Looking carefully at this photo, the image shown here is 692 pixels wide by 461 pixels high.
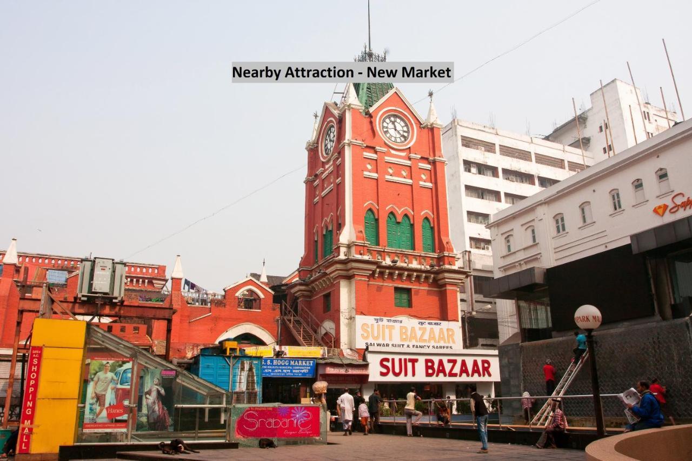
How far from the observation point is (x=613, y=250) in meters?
21.1

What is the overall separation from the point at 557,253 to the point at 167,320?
2326 centimetres

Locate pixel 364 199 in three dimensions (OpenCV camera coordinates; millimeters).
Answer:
(1174, -1974, 36812)

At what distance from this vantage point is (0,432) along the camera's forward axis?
13469 millimetres

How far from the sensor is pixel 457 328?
119 ft

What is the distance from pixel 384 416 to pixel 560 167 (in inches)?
1928

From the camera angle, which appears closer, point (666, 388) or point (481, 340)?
point (666, 388)

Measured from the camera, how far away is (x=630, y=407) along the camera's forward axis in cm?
1151

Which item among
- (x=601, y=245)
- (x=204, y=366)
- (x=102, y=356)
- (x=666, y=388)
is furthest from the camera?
(x=601, y=245)

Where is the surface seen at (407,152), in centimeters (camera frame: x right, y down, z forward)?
(419, -531, 3959)

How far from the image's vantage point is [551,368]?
19.8 meters

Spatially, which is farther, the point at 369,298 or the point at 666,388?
the point at 369,298

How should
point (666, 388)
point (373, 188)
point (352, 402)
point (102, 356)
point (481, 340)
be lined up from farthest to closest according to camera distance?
point (481, 340), point (373, 188), point (352, 402), point (666, 388), point (102, 356)

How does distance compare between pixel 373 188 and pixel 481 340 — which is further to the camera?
pixel 481 340

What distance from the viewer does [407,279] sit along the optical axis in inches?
1416

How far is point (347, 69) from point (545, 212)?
871 inches

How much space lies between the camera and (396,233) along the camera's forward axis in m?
37.2

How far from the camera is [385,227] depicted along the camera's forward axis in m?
36.7

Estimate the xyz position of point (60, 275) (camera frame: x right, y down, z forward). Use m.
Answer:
(-18.71, 2.98, 38.38)

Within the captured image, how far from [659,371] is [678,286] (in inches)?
137

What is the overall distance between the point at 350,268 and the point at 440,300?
683cm

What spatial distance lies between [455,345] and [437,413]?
14.7 m

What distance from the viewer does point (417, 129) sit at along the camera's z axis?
4088cm
